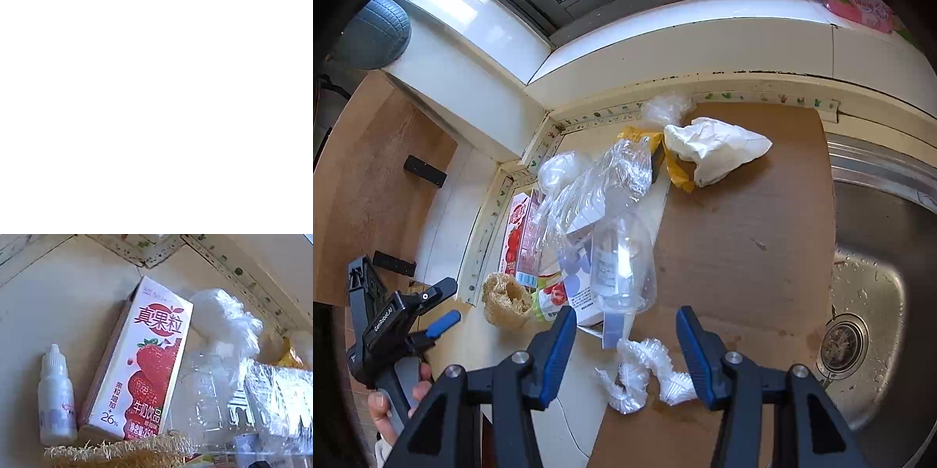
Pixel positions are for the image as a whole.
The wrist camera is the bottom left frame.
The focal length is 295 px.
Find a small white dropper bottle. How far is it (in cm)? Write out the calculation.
Location: (54, 399)
Edge pixels: (37, 396), (74, 393)
Apparent size = √((74 − 37)² + (396 − 393)²) = 37 px
True size ≈ 2.4 cm
Depth = focal length × true size / apparent size = 295 × 2.4 / 37 = 19.1 cm
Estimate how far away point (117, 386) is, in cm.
18.9
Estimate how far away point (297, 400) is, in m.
0.23
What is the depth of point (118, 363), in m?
0.19
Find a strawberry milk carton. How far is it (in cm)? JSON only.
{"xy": [141, 364], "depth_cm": 20.1}
